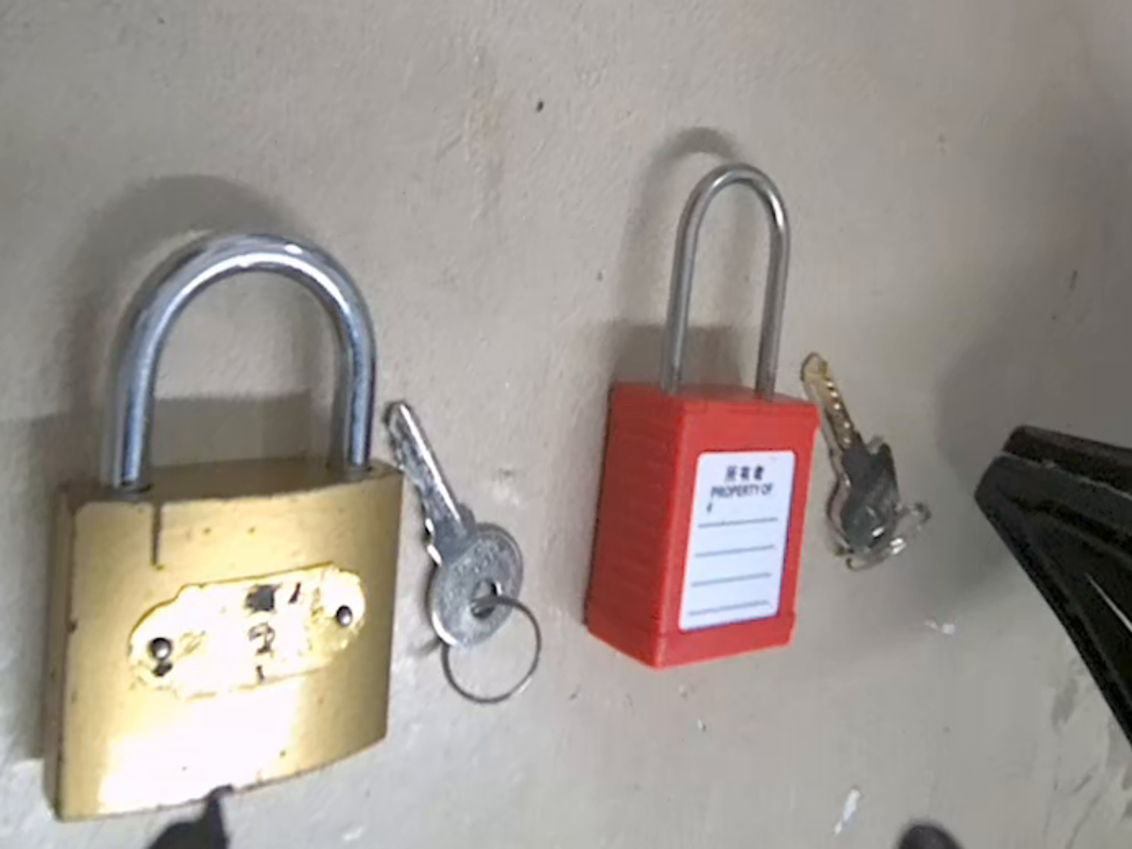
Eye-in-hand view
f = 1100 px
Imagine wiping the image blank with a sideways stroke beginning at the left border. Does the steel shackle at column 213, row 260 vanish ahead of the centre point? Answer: Yes.
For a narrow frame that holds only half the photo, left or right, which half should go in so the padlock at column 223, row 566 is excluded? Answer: Right.
